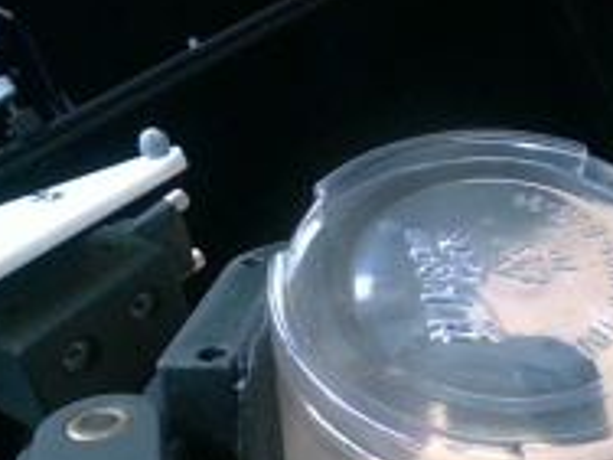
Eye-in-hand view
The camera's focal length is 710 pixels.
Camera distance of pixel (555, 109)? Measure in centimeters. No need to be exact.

About 147 cm

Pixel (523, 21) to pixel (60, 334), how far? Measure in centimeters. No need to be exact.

About 144 cm

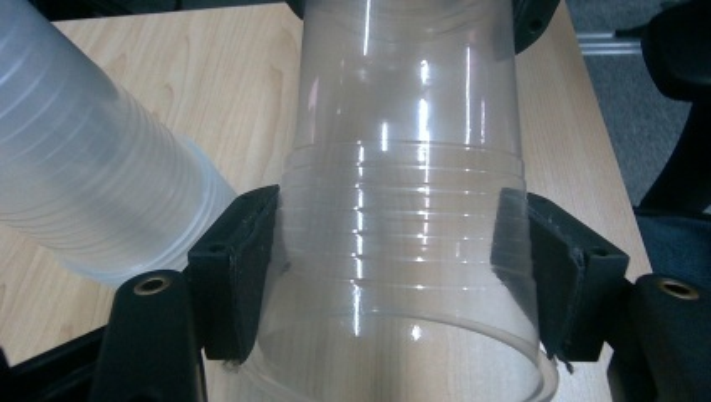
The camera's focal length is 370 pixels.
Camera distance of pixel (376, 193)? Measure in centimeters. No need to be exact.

About 8 cm

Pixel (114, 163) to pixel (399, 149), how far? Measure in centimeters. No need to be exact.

About 10 cm

